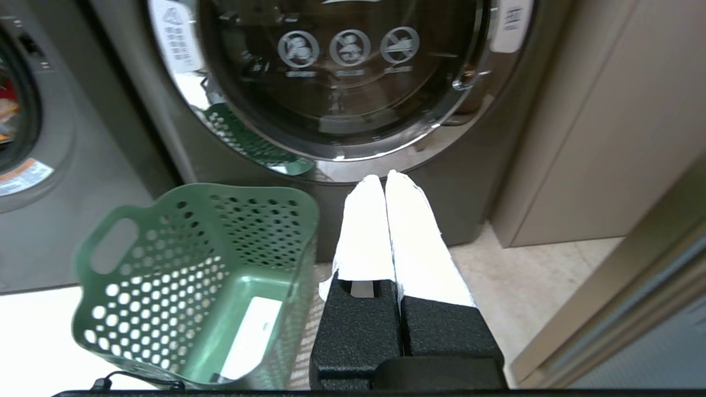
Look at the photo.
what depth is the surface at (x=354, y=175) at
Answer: approximately 25.8 inches
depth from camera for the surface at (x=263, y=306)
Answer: approximately 31.7 inches
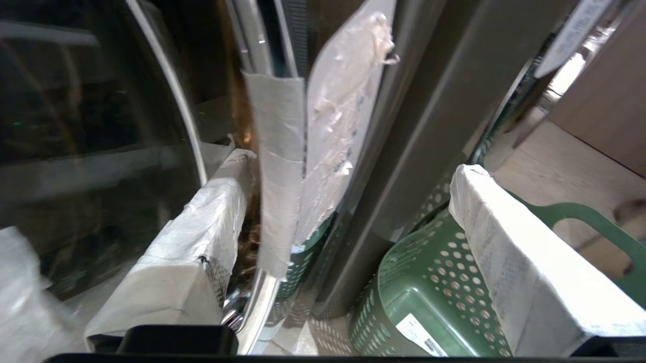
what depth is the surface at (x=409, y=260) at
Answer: approximately 23.2 inches
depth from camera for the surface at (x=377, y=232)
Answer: approximately 13.6 inches
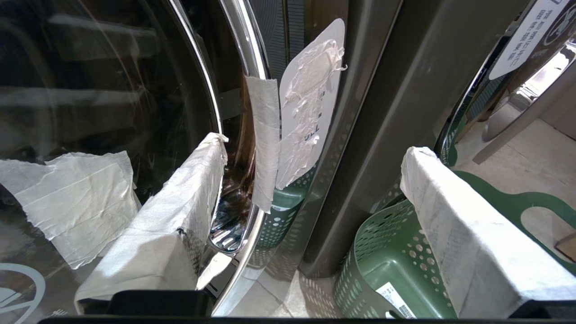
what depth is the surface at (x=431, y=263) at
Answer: approximately 23.5 inches
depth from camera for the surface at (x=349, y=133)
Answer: approximately 11.2 inches
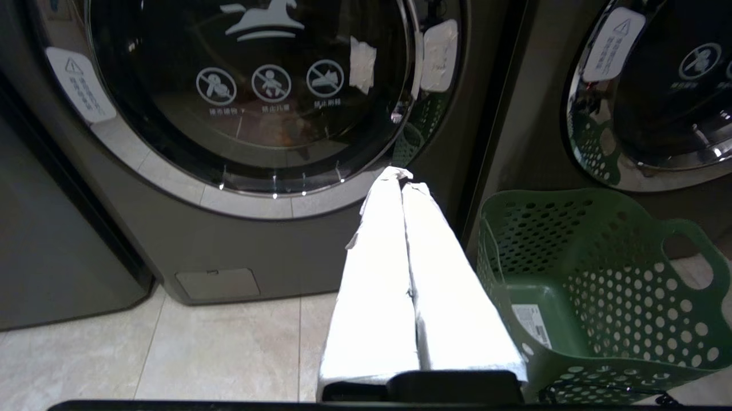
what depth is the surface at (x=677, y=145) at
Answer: approximately 25.4 inches
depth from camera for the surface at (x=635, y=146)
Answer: approximately 25.0 inches
